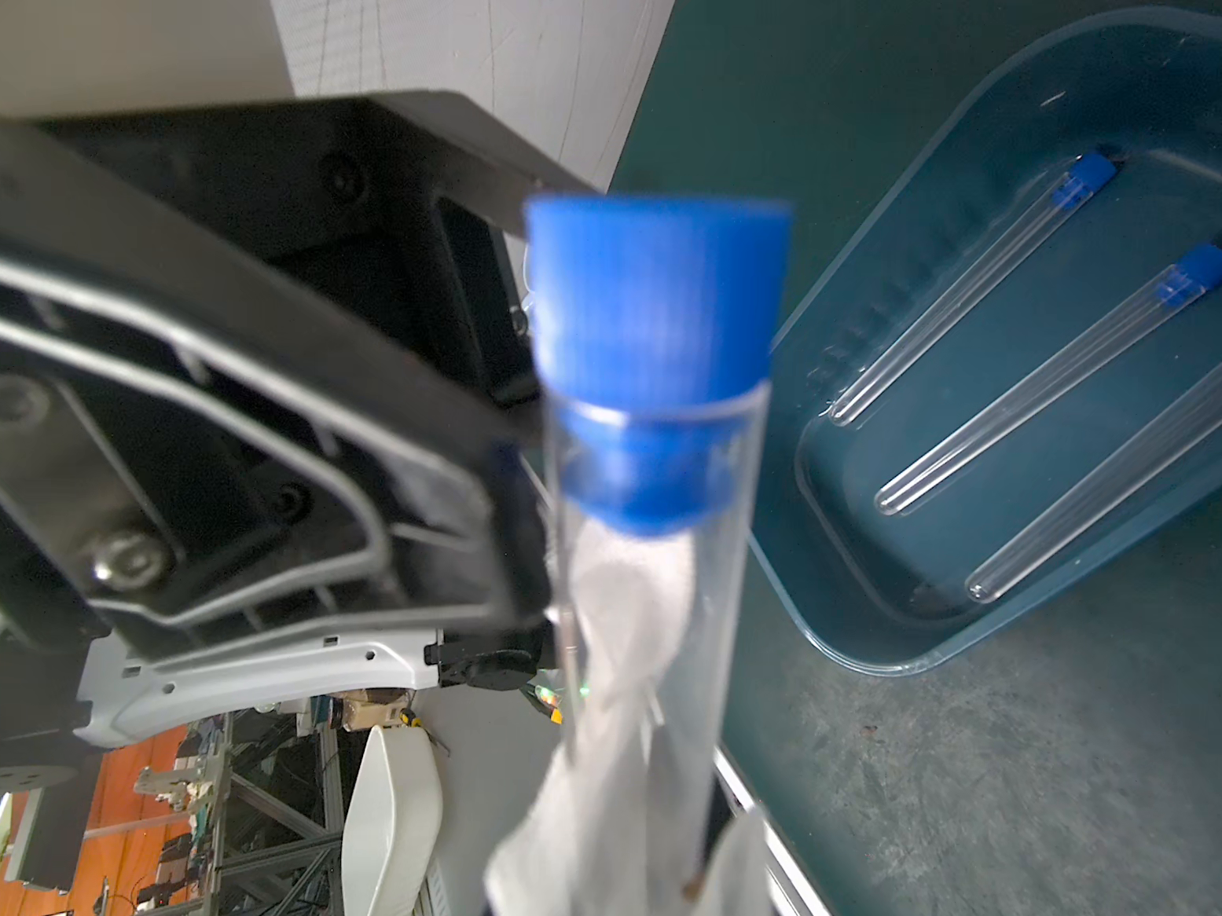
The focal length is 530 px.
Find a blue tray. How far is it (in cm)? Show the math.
Position in the image: (1220, 103)
Edges: (941, 130), (1187, 507)
Apparent size = √((1187 − 941)² + (507 − 130)²) = 450 px
Actual size ≈ 16.8 cm
Depth = focal length × actual size / apparent size = 530 × 16.8 / 450 = 19.8 cm
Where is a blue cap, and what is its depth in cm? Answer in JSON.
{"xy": [1088, 174], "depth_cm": 23.7}
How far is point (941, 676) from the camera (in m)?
0.26
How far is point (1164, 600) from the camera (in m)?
0.20
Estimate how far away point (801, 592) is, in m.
0.27
